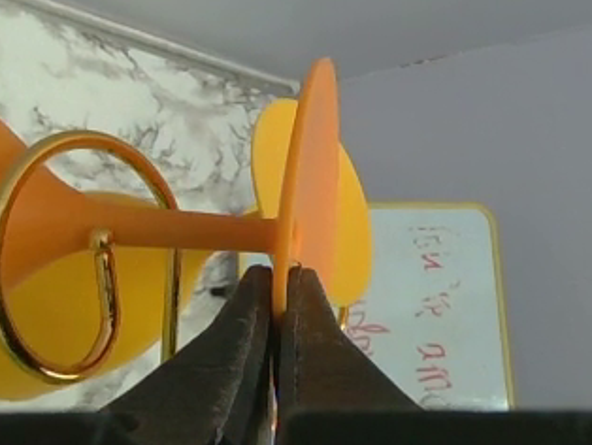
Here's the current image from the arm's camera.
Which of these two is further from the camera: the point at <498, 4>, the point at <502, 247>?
The point at <502, 247>.

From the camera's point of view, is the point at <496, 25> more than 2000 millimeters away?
No.

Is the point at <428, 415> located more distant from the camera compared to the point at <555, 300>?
No.

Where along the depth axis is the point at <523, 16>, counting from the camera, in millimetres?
789 millimeters.

